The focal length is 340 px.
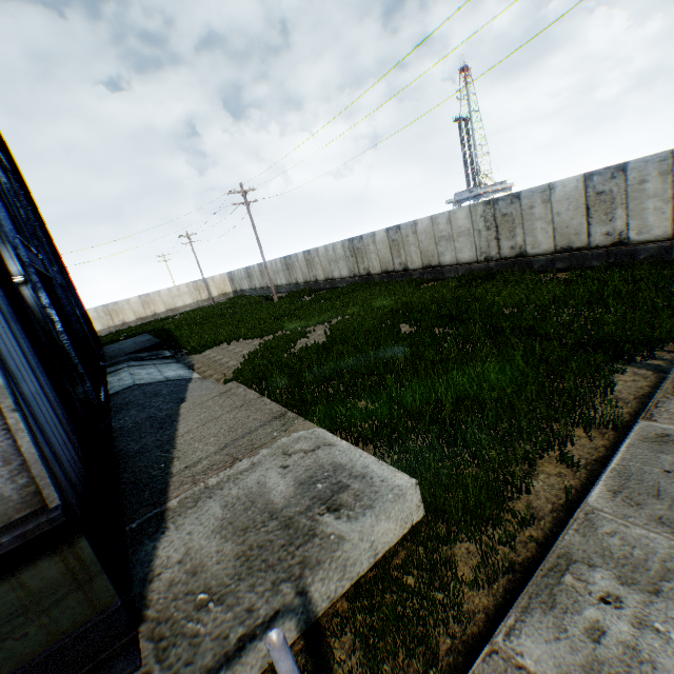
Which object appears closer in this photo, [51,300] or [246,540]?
[246,540]

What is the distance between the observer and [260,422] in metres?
6.67

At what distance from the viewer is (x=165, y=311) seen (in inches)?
1791

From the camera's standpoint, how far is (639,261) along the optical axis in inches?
472

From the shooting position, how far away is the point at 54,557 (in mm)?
2771

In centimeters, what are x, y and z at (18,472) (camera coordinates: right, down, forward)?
(-254, 108, 269)

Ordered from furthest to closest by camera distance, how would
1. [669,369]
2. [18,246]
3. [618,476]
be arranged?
[18,246] > [669,369] > [618,476]

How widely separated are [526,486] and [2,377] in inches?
217

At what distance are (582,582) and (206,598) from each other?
139 inches

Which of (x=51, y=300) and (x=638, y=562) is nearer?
(x=638, y=562)

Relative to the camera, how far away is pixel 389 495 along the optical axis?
3980 mm

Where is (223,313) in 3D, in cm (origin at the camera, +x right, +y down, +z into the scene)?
(-1065, -223, 3170)

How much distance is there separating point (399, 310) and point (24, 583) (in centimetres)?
1395

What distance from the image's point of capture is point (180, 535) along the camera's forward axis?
4.23 metres

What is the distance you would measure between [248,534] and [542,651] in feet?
9.77

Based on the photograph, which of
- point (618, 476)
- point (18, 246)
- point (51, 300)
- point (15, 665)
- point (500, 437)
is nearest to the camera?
point (15, 665)

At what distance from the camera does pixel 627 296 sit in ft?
29.9

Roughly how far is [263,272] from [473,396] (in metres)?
35.7

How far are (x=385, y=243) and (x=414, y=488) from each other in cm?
2012

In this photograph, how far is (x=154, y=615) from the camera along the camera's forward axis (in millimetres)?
3271

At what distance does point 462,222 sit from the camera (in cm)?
1756

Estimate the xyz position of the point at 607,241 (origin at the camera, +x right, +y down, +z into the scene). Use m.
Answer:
(10.52, -3.71, 13.12)

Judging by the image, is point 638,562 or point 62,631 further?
point 638,562
